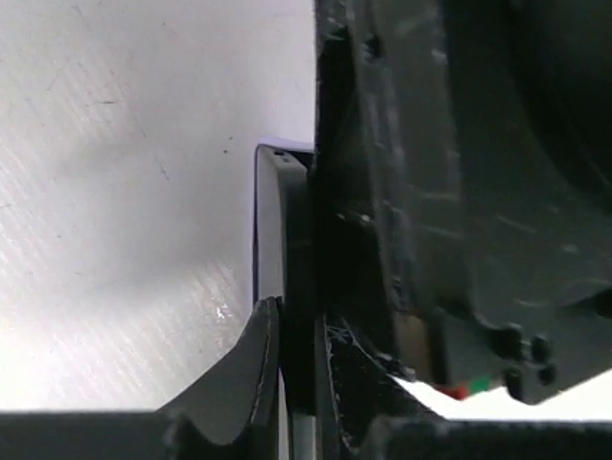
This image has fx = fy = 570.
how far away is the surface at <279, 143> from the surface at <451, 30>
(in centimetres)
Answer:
10.3 cm
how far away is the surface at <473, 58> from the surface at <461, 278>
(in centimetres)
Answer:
2.7 cm
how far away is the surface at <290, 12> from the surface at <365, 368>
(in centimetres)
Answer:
10.2 cm
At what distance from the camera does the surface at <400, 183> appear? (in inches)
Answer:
2.9 in
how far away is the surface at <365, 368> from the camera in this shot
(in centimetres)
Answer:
9.6 cm
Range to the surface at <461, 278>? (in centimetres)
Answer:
7.3 cm
